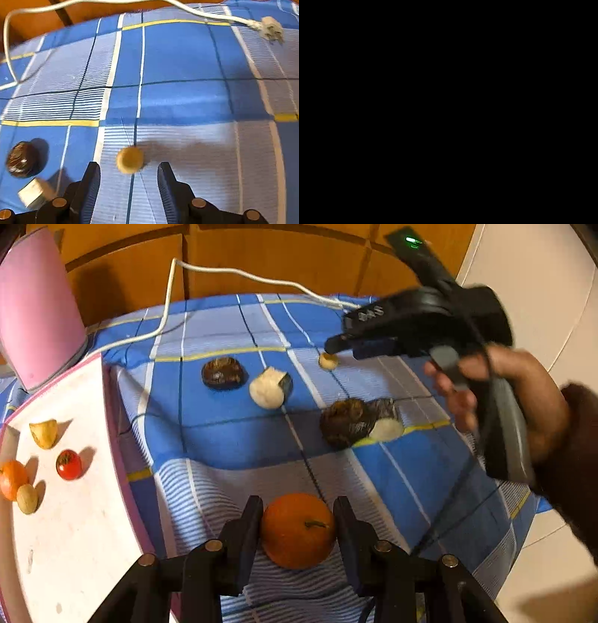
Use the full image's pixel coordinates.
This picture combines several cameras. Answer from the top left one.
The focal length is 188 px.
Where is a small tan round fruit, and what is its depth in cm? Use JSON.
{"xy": [129, 159], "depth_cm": 15.1}
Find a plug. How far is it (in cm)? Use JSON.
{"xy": [269, 31], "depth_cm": 17.6}
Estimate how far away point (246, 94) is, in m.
0.162
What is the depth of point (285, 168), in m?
0.118
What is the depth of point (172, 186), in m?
0.093
